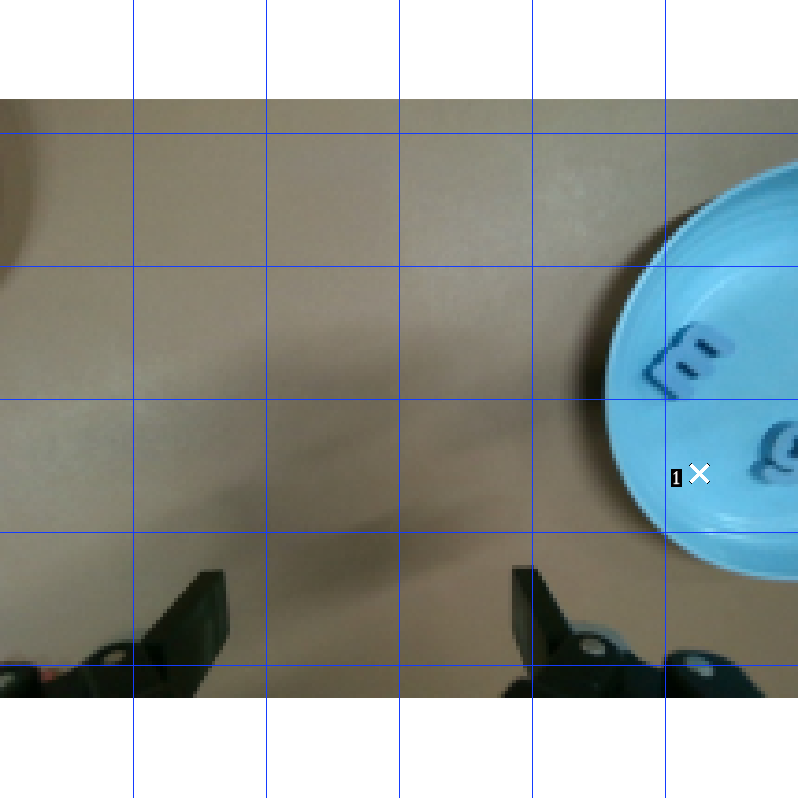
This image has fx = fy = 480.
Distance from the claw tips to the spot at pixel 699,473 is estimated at seven inches.
